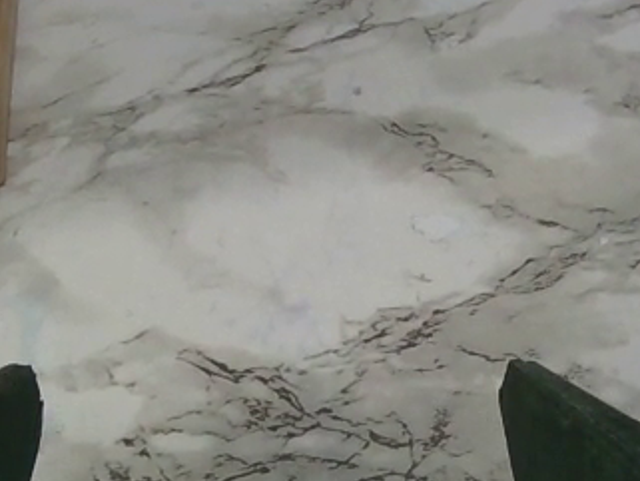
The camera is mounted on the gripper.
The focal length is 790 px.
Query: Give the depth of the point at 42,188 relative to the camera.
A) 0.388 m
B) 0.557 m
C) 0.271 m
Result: C
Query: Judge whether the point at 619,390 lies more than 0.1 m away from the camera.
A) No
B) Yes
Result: B
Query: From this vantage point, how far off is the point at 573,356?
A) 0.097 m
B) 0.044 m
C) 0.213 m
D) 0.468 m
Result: C
